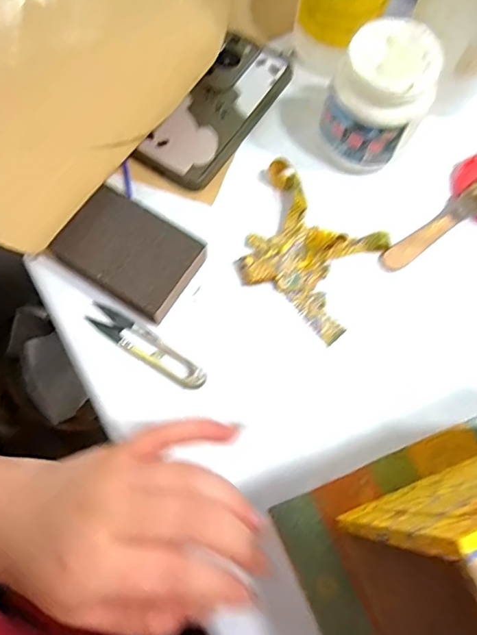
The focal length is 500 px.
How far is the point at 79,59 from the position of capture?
42.6cm

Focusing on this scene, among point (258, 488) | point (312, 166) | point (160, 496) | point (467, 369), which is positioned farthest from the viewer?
point (312, 166)

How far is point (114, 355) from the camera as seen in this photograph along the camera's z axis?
0.364 metres

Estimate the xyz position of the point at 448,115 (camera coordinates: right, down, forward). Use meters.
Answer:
(0.188, -0.180, 0.446)

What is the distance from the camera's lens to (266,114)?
44.5 cm

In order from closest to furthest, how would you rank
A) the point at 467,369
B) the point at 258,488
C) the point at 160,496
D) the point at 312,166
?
the point at 160,496 → the point at 258,488 → the point at 467,369 → the point at 312,166

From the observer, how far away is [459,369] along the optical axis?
1.249 feet

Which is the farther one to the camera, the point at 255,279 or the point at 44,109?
the point at 44,109

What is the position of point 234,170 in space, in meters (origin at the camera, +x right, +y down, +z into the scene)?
(-0.003, -0.126, 0.427)

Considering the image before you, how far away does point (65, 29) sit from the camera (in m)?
0.414

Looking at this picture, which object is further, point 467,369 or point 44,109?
point 44,109

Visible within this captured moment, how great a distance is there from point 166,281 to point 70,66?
218 mm

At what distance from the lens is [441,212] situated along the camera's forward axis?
1.382 feet

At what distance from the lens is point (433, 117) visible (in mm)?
445

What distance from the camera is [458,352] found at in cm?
38.7

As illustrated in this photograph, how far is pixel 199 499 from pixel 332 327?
18.5 cm

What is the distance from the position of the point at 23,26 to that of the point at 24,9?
0.053ft

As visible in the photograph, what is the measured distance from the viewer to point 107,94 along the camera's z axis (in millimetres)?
445

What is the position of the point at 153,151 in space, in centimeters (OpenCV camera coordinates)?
(-7.2, -13.9, 41.8)

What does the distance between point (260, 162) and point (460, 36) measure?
17.9 centimetres

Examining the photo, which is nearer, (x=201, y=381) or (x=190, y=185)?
(x=201, y=381)

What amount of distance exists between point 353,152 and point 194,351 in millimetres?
204

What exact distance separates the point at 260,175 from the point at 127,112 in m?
0.140
